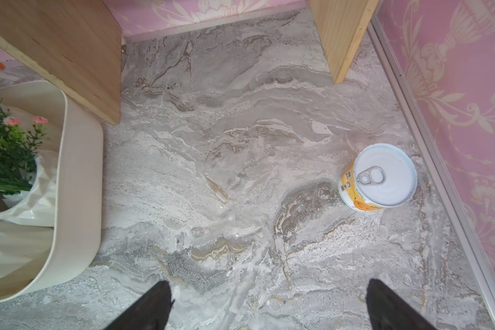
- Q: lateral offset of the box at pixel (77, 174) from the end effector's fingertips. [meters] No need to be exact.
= left: 0.25
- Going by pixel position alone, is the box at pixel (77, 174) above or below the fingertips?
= above
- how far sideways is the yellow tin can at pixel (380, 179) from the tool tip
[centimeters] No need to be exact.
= right: 14
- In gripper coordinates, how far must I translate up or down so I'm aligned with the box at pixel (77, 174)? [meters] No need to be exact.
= down: 0.03
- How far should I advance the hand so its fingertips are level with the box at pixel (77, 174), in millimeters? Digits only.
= 170
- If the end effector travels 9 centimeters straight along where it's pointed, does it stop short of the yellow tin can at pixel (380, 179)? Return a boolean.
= true
